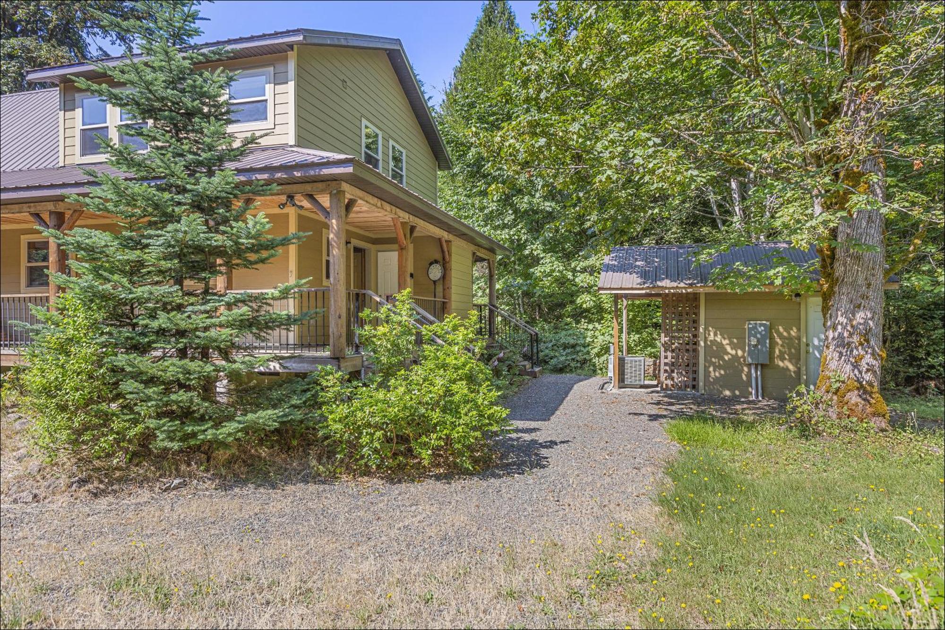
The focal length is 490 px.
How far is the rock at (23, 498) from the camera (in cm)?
483.6
